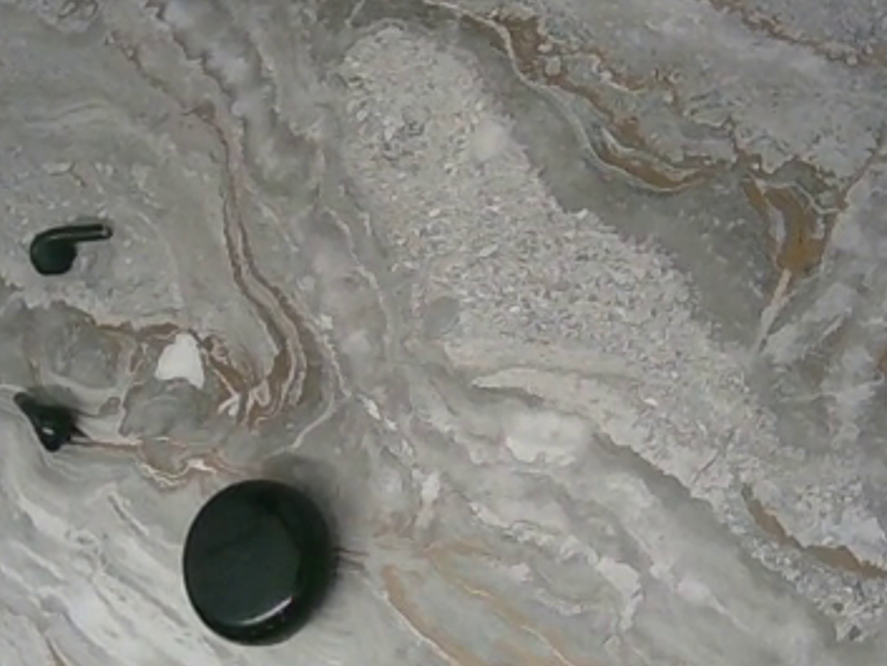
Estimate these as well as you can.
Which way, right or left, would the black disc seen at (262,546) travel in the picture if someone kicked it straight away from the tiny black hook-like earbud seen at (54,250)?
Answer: Right
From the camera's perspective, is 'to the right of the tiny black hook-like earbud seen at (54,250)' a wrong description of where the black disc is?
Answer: No
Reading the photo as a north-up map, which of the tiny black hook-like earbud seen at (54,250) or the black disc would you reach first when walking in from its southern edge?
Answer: The black disc
